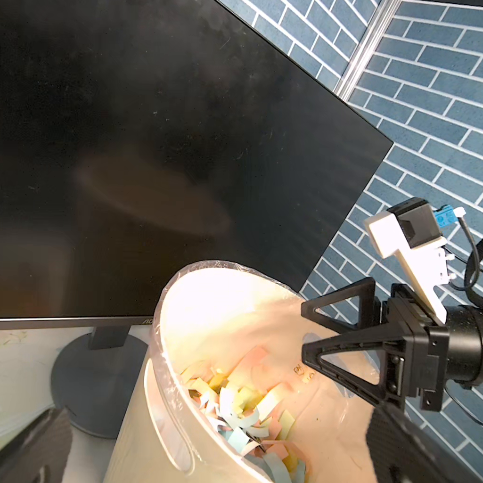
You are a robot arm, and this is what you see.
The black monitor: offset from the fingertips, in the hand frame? left 13.2 centimeters, up 3.5 centimeters, forward 22.1 centimeters
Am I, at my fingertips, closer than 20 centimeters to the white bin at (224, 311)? nope
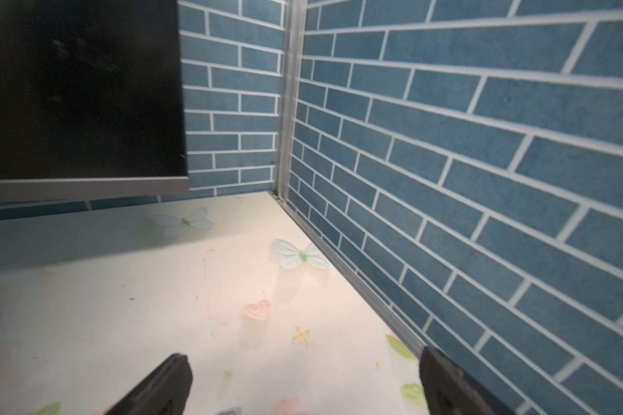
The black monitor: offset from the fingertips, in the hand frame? left 16.5 centimeters, up 8.4 centimeters, forward 12.5 centimeters
